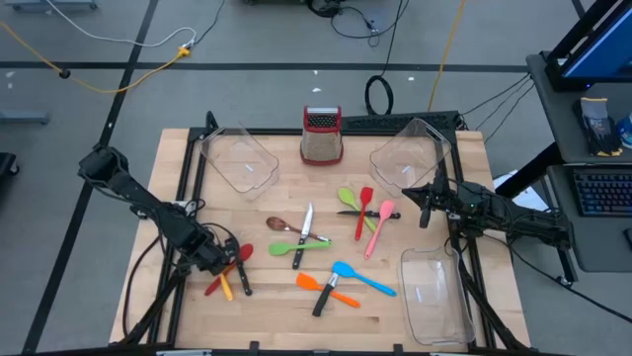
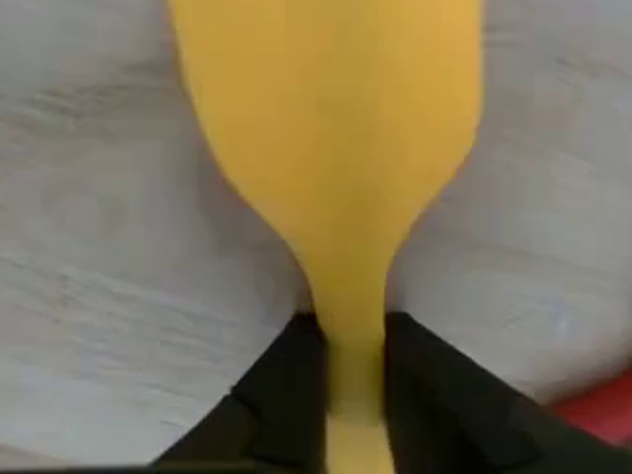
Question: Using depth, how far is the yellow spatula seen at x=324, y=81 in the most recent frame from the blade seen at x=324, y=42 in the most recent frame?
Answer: Looks like 0.5 centimetres.

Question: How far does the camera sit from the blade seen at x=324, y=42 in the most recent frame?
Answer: 8.1 centimetres from the camera.

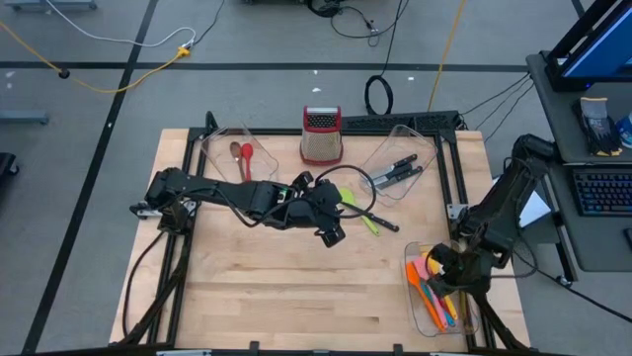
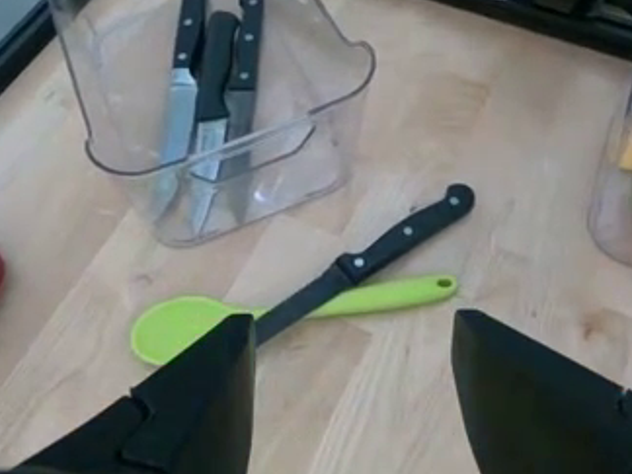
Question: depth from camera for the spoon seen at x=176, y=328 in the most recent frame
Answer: Roughly 38.3 centimetres.

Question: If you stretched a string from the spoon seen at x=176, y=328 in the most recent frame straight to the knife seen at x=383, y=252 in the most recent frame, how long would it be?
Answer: I get 13.6 centimetres.

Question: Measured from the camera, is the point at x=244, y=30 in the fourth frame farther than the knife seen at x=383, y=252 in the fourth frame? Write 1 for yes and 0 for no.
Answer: 1

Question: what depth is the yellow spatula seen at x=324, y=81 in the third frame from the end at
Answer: 8.3 centimetres, roughly.

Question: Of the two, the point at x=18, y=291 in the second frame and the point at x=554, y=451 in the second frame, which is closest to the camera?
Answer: The point at x=554, y=451 in the second frame, it seems.

